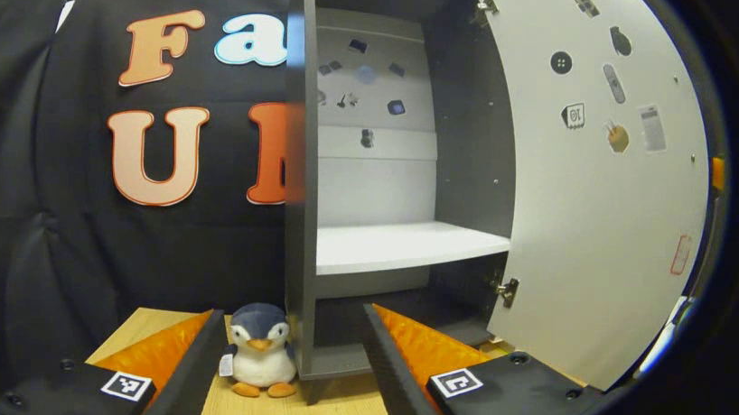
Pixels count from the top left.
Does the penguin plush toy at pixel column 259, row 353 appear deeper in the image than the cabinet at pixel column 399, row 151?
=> No.
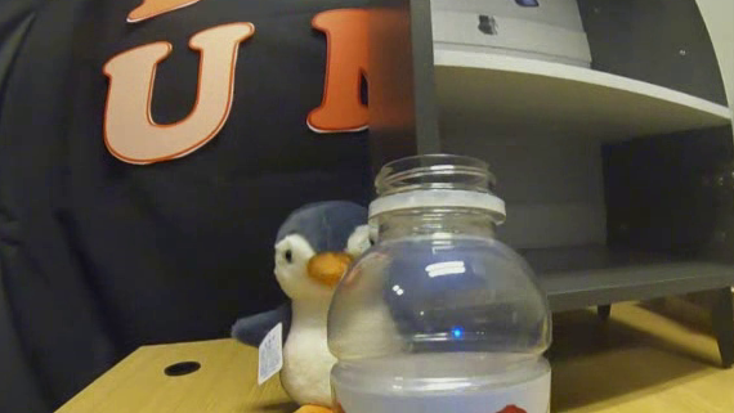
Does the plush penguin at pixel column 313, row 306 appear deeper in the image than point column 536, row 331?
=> Yes.
